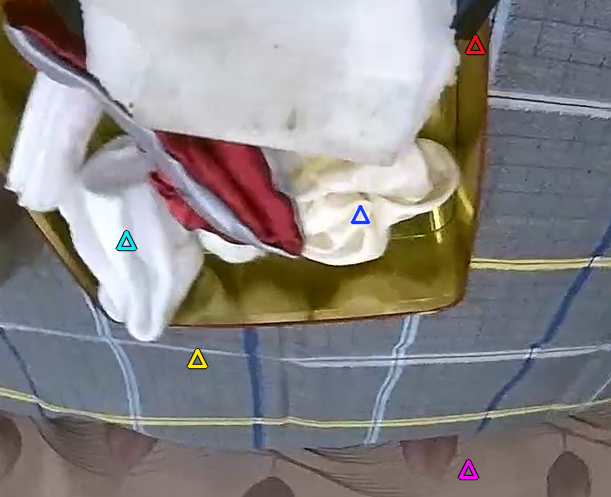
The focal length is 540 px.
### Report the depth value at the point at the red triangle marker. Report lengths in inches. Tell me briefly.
5.5 in.

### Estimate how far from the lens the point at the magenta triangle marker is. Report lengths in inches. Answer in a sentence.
It's 18.3 in away.

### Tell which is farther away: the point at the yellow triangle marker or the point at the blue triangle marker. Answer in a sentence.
The point at the yellow triangle marker is farther.

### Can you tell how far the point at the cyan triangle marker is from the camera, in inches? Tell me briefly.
7.9 in from the camera.

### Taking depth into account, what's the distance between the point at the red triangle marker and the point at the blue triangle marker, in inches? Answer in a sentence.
My estimate is 3.5 in.

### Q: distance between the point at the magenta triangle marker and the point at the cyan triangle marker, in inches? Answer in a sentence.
That's roughly 16.1 in.

